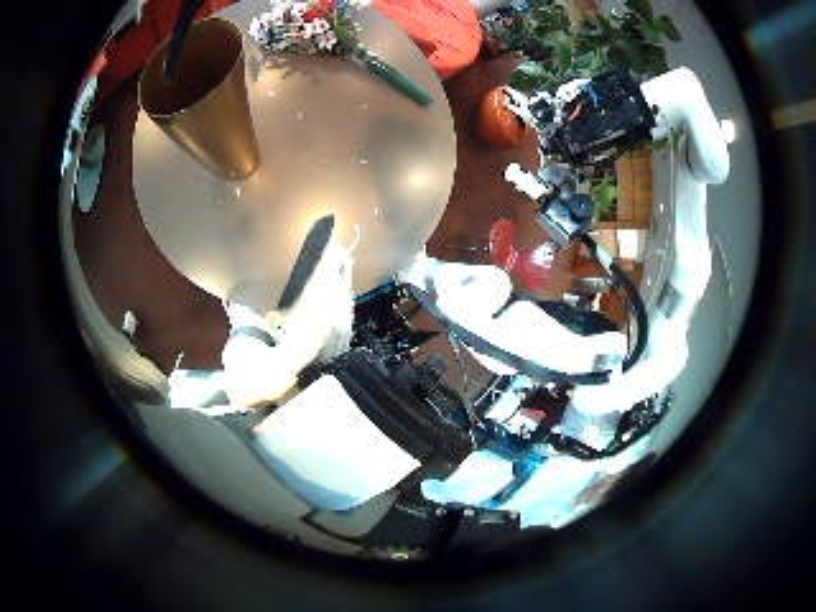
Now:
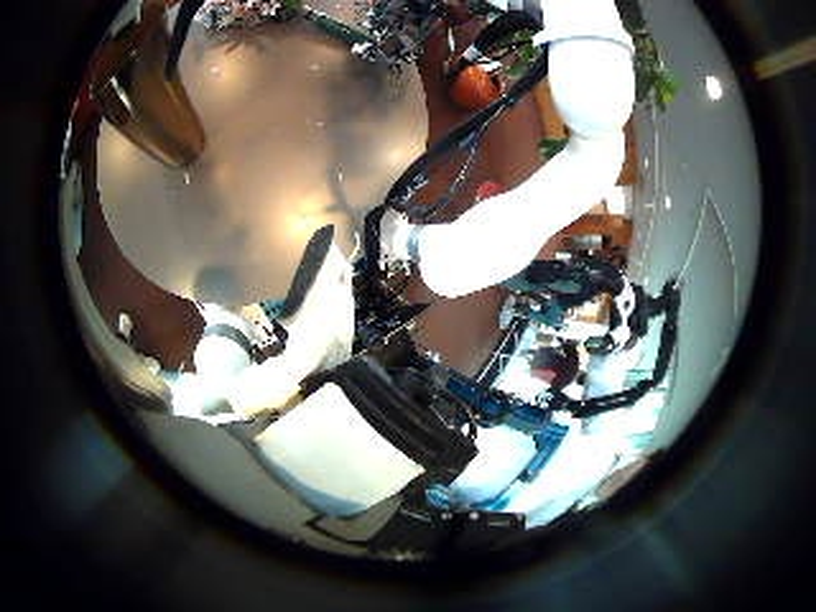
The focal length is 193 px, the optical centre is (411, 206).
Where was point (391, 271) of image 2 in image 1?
[405, 297]
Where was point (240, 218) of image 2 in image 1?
[282, 234]
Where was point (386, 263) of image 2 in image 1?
[402, 290]
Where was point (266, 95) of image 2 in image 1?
[317, 125]
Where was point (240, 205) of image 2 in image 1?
[284, 223]
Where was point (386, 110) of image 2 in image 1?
[421, 152]
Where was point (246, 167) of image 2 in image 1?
[293, 189]
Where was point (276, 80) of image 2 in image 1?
[327, 111]
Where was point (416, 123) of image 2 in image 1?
[446, 165]
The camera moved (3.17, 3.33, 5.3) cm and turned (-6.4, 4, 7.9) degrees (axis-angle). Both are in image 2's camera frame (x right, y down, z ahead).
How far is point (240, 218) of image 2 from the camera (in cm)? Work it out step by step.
Same point in image 1: (282, 234)
Lens distortion: too large to triangulate
Depth by eye ≈ 27.0 cm
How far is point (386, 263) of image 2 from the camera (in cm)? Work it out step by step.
Same point in image 1: (402, 290)
Lens distortion: small
With the camera's turn undone = (402, 290) rotated by (6.4, -4, -7.9) degrees = (399, 267)
Disparity in x = 399 − 386 = 13 px
Pixels from centre = 399 − 411 = -12 px
Depth = (focal length × move right − pixels from centre × move ahead) / disparity = (193 × 3.17 − (-12) × 5.3) / 13 = (611.81 − (-63.6)) / 13 = 675.41 / 13 = 52.0 cm
